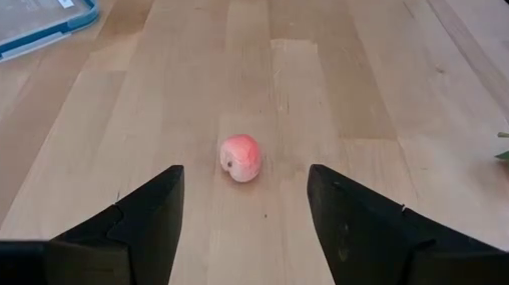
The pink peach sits 11 cm from the gripper's fingertips.
